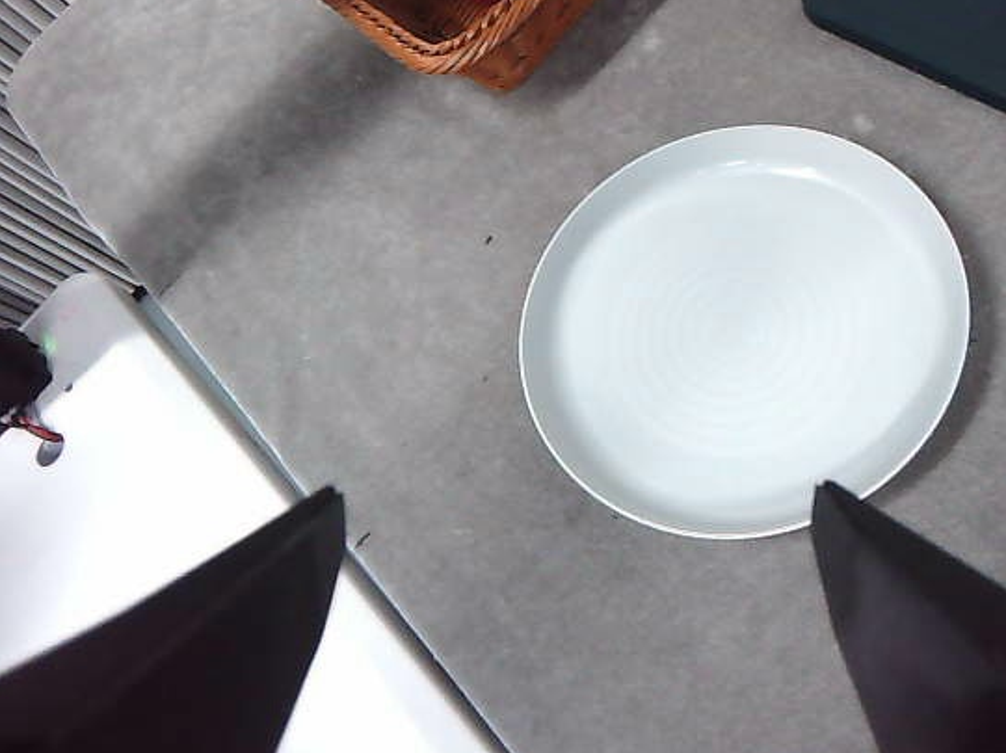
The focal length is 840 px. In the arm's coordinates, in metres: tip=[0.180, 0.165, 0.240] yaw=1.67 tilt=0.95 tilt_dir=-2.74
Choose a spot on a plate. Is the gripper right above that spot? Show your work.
Plate: at (742, 335)
Going straight down, the gripper lands at: (811, 677)
Error right in the image ≈ -0.009 m
Error up in the image ≈ 0.133 m
Image right, in the arm's axes = (cos(yaw), sin(yaw)) = (cos(1.67), sin(1.67)) = (-0.099, 0.995)
Image up, in the arm's axes = (-sin(yaw), cos(yaw)) = (-0.995, -0.099)
Move = error right × image right + error up × image up = -0.009 × (-0.099, 0.995) + 0.133 × (-0.995, -0.099) = (-0.131, -0.022) m
Target = tip + move = (0.180, 0.165) + (-0.131, -0.022) = (0.049, 0.143) m
Length of the move = √((-0.131)² + (-0.022)²) = 0.133 m
Lined up (within 0.02 m)? 0.133 ≥ 0.02, so no
